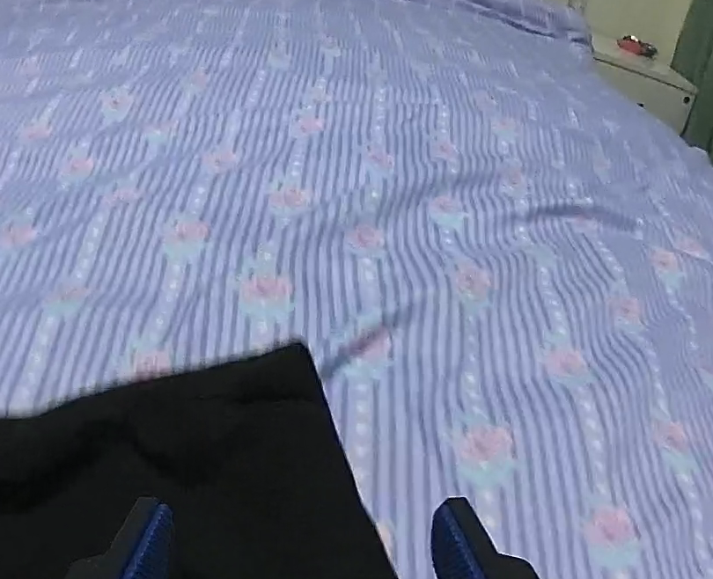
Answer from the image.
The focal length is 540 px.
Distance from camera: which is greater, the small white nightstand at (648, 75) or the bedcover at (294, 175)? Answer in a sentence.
The small white nightstand sits farther back.
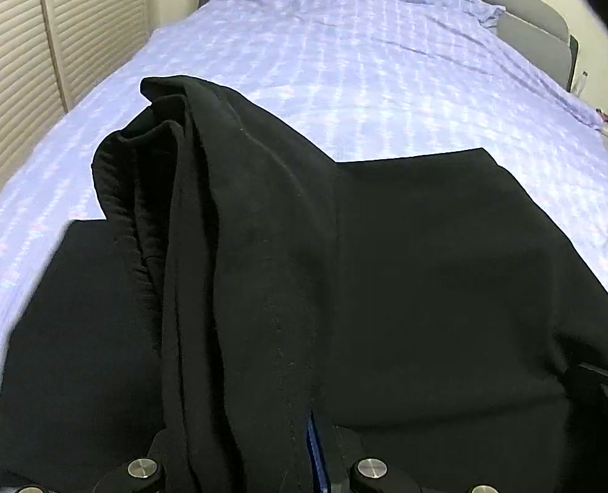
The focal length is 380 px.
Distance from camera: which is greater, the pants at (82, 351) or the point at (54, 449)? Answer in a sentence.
The pants at (82, 351) sits farther back.
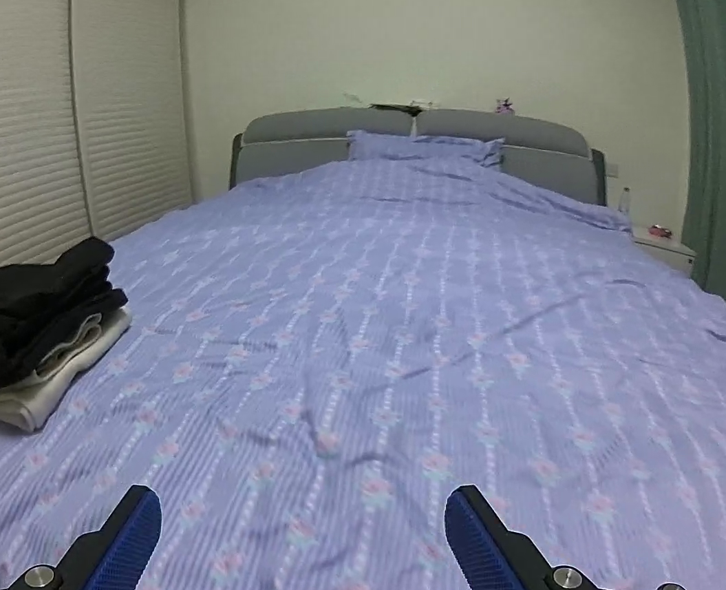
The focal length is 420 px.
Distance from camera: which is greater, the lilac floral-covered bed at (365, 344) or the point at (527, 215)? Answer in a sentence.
The point at (527, 215) sits farther back.
